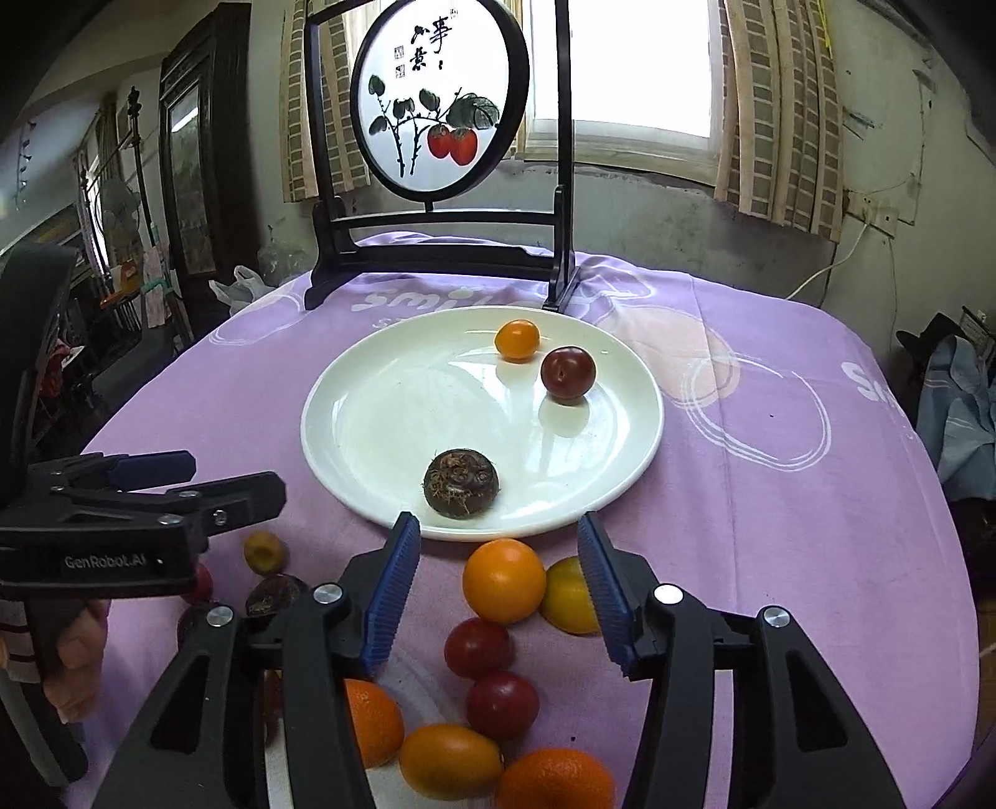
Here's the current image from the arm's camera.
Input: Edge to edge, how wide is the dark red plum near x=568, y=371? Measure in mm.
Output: around 41 millimeters
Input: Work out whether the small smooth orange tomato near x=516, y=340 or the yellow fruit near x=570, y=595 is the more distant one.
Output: the small smooth orange tomato
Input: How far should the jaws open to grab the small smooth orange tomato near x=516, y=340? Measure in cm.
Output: around 4.0 centimeters
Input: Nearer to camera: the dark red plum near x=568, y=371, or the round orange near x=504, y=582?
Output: the round orange
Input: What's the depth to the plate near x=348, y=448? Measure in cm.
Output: around 25.5 centimeters
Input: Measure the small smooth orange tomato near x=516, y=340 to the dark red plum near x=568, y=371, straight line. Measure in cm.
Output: around 7.0 centimeters
